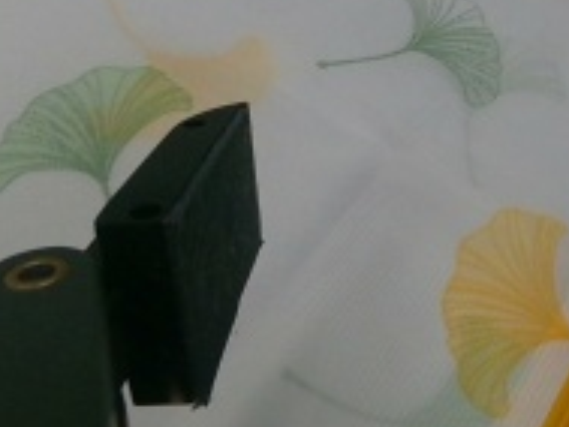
> Of the two, pixel (242, 362) and pixel (152, 230), which is closest to the camera?
Pixel (152, 230)
> the camera and pixel (359, 112) more than 7.5 cm apart?
Yes
> Estimate the camera's range to pixel (94, 112).
18.7 cm
> How much is the distance from pixel (359, 112) to pixel (242, 362)?
7.7 cm
> Range to pixel (453, 251)?
16.4 cm
> Depth to pixel (308, 386), please.
14.7 cm
